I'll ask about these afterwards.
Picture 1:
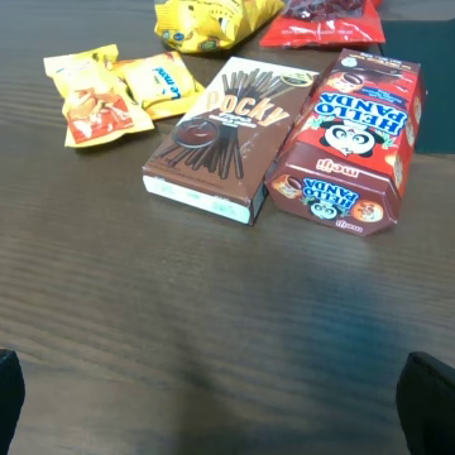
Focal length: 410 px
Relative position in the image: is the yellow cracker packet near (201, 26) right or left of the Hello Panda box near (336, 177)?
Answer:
Left.
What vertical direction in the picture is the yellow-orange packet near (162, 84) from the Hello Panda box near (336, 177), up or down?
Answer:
Up.
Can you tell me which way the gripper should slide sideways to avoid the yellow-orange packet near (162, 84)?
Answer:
Right.
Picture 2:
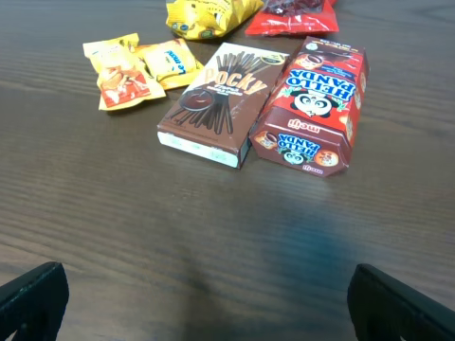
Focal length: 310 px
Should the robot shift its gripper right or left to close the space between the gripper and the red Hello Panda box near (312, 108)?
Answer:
Right.
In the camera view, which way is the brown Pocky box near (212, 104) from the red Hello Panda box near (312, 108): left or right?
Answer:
Left.
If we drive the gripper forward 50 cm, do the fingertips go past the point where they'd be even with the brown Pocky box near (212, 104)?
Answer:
Yes.
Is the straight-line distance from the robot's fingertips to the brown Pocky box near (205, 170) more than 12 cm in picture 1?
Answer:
Yes.
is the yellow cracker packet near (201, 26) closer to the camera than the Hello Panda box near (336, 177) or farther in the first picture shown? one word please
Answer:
Farther.
